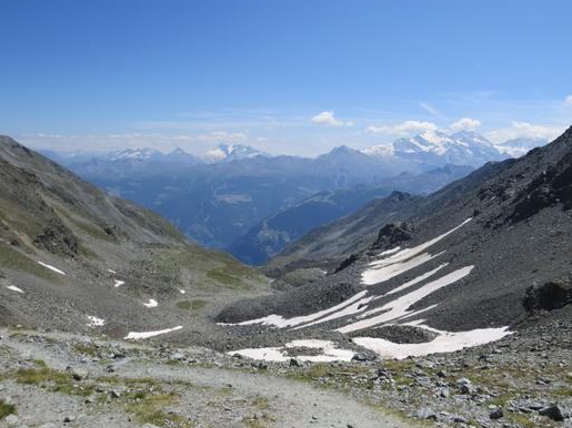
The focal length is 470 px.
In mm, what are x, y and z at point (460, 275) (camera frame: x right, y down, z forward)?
(24482, 8650, 67384)

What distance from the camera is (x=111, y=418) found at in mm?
19297

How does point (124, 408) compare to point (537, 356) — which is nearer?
point (124, 408)

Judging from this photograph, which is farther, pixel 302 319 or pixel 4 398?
pixel 302 319

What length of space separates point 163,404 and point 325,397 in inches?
312

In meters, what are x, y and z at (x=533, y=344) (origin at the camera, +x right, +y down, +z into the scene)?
(16.03, 8.45, 31.37)

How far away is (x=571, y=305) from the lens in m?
39.0

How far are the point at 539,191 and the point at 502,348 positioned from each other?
57.2 metres

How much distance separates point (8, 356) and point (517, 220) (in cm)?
7674

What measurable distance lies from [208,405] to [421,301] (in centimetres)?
4592

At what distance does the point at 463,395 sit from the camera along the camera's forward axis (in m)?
23.1

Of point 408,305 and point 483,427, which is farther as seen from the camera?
point 408,305

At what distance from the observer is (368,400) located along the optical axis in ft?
76.3

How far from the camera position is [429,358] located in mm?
34202

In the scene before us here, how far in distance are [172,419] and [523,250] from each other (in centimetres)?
5732

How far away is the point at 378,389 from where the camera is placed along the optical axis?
24.7 metres

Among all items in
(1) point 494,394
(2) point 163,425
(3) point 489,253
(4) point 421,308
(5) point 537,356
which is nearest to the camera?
(2) point 163,425

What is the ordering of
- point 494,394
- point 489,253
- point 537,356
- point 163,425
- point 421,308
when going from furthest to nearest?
point 489,253
point 421,308
point 537,356
point 494,394
point 163,425

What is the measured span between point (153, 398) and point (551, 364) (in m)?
20.7

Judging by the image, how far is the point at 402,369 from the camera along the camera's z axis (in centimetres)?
2893

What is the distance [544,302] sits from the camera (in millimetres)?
42023

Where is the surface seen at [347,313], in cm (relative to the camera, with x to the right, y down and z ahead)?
(922, 1507, 7217)

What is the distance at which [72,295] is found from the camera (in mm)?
74269
